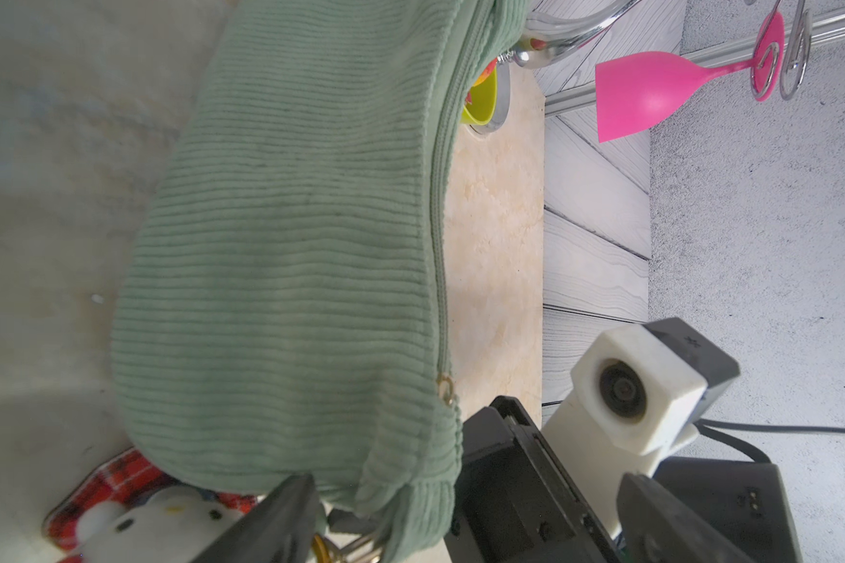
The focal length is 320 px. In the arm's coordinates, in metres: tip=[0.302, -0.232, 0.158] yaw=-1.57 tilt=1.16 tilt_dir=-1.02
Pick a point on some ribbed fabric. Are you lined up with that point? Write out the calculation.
Ribbed fabric: pixel (281, 350)
Going straight down, the gripper lands at: (202, 414)
Gap right in the image ≈ -0.018 m, after correcting for the viewing angle (in raw pixels, the point is right of the landing spot)
Gap up in the image ≈ 0.036 m
Image right, in the arm's axes = (cos(yaw), sin(yaw)) = (cos(-1.57), sin(-1.57)) = (0.001, -1.000)
Image up, in the arm's axes = (-sin(yaw), cos(yaw)) = (1.000, 0.001)
Move = gap right × image right + gap up × image up = -0.018 × (0.001, -1.000) + 0.036 × (1.000, 0.001) = (0.036, 0.018) m
Target = tip + move = (0.302, -0.232) + (0.036, 0.018) = (0.338, -0.214) m
Length of the move = √(0.036² + 0.018²) = 0.040 m
Lined up (within 0.02 m)? 0.040 ≥ 0.02, so no
